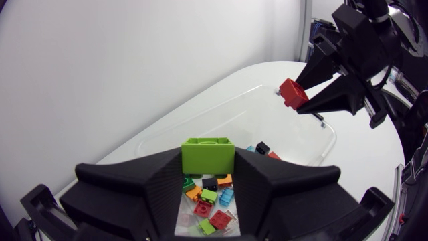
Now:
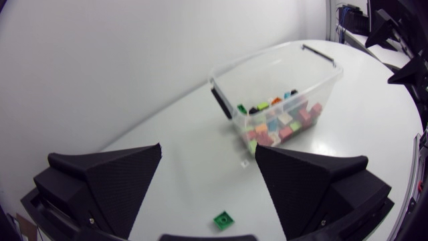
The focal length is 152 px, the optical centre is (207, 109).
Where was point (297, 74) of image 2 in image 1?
[266, 125]
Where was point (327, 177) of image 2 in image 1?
on the gripper
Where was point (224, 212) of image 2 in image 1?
out of view
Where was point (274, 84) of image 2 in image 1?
[234, 140]
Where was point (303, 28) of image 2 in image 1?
[270, 46]
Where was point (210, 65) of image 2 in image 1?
[154, 102]
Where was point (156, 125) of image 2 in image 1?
hidden
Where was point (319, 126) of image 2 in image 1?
hidden
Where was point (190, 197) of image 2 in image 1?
out of view
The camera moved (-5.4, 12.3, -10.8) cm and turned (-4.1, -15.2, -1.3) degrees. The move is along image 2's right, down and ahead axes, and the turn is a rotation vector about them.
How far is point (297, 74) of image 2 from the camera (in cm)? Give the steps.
Match in image 1: (266, 125)
Lens distortion: too large to triangulate
Estimated depth ≈ 39.5 cm
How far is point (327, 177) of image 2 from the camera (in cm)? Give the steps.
Match in image 1: it moves with the camera, so can't triangulate
Estimated depth ≈ 3.8 cm
